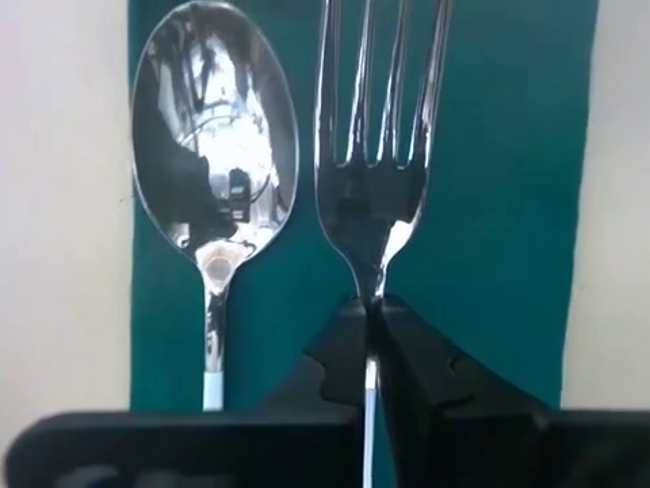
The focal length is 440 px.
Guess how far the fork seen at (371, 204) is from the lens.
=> 12 cm.
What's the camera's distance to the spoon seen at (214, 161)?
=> 12 cm.
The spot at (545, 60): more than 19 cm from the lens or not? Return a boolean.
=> False
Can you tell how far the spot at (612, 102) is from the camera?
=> 12 cm.
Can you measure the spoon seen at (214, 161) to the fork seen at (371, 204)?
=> 4 cm.
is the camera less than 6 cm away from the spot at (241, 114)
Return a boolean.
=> False
